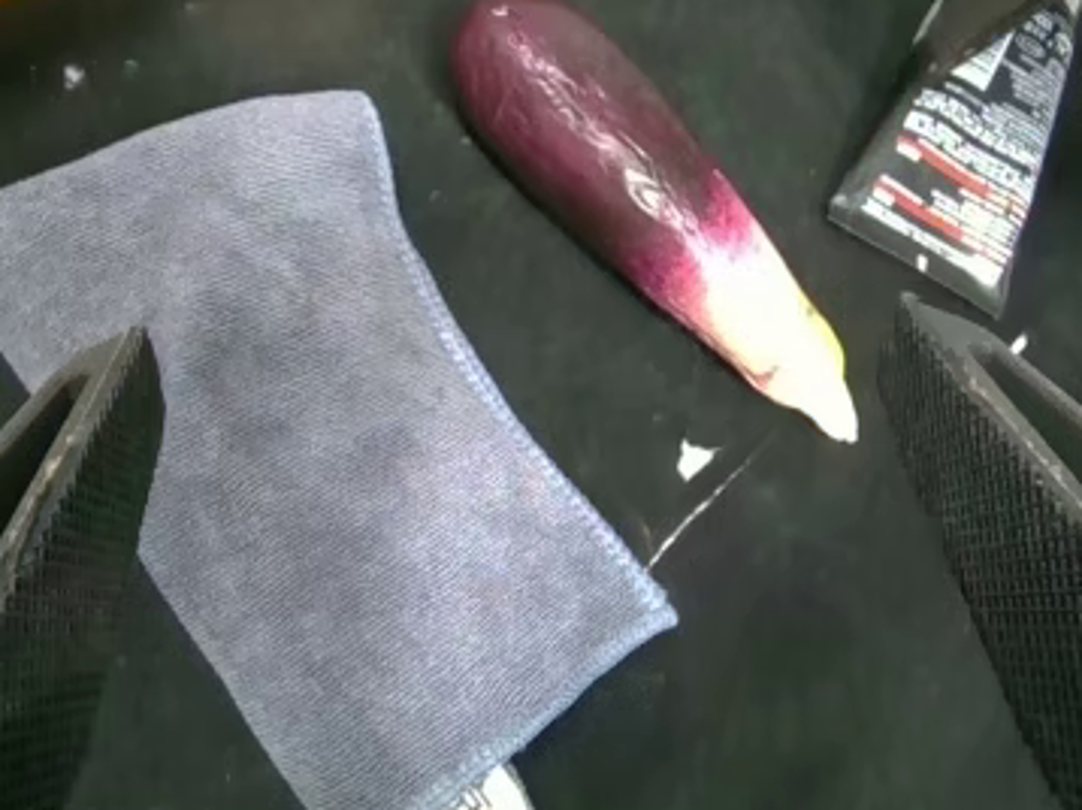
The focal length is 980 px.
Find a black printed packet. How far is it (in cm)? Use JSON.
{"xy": [971, 128], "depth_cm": 33.2}
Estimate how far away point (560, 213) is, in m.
0.287
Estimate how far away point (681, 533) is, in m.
0.278
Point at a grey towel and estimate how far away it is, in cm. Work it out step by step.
Position in the image: (249, 445)
Edge pixels: (125, 143), (532, 740)
Apparent size = sqrt((532 - 125)^2 + (740 - 143)^2) = 723 px
Physical size ≈ 16.7 cm
Distance = focal length * physical size / apparent size = 980 * 16.7 / 723 = 22.6 cm
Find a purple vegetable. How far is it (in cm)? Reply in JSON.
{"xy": [642, 200], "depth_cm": 27.2}
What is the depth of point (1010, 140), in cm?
33.4
